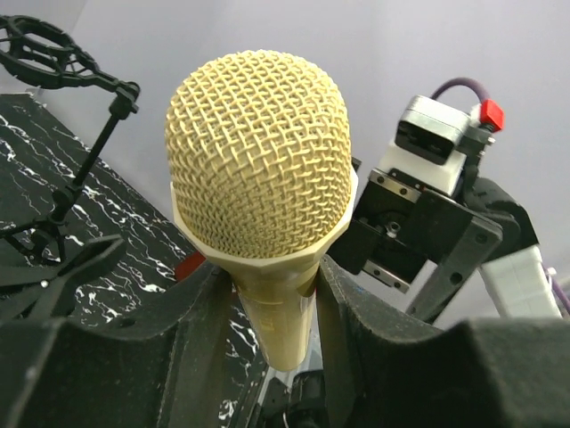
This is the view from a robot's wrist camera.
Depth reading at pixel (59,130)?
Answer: 71.0 cm
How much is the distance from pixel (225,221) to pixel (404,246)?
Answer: 23.4 cm
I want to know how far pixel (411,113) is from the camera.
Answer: 24.2 cm
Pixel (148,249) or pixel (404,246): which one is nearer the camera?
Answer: Pixel (404,246)
